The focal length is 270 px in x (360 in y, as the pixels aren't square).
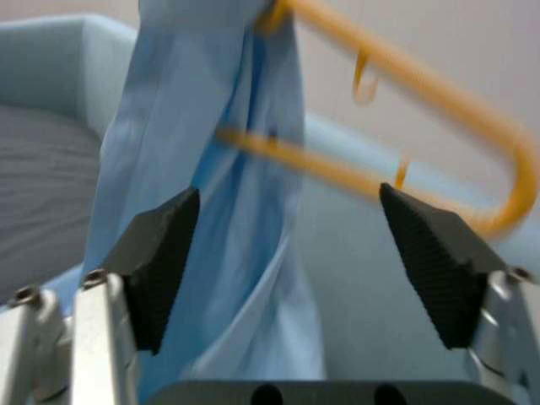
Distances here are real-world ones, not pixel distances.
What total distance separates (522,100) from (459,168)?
0.423 ft

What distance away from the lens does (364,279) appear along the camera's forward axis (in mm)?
570

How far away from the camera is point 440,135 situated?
1.890 feet

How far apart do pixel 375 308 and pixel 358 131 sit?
1.042ft

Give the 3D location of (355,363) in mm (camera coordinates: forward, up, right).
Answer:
(587, -256, 190)

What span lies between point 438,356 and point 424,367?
0.030m

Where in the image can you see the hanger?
(440, 94)

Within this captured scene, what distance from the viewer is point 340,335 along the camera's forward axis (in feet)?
1.988

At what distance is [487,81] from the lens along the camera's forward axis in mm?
526

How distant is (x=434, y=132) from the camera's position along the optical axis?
582 mm

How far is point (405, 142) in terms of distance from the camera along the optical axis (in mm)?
618

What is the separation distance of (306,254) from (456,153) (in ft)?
1.152

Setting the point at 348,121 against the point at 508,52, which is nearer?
the point at 508,52

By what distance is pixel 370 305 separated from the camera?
565mm

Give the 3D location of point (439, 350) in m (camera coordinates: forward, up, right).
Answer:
(0.492, -0.199, 0.311)

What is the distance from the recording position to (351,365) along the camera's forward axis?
23.36 inches
